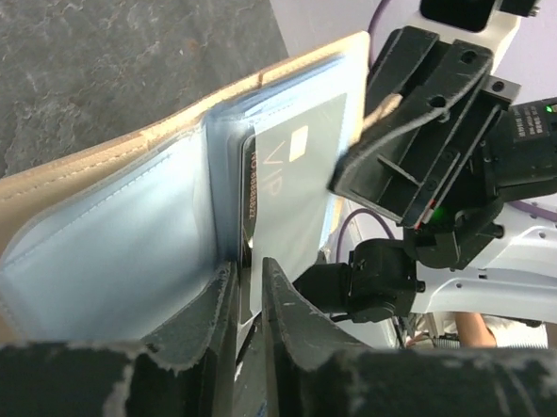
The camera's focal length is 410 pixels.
The real-world distance between the spot at pixel x=219, y=292 and the spot at pixel x=433, y=263 is approximately thirty centimetres.
The range from the camera to the spot at pixel x=493, y=52 is twenty-four centimetres.
Seen from the camera, the spot at pixel x=433, y=263 lies at a depth of thirty-six centimetres.
Along the camera's viewing axis, the spot at pixel x=275, y=296 is ten centimetres out.
From the look of it, the spot at pixel x=356, y=11 is sixty-one centimetres from the camera.
The camera sees the spot at pixel x=219, y=292 at a depth of eleven centimetres.
Between the spot at pixel x=1, y=219 and the spot at pixel x=303, y=278, the one that lies farther from the camera is the spot at pixel x=303, y=278.
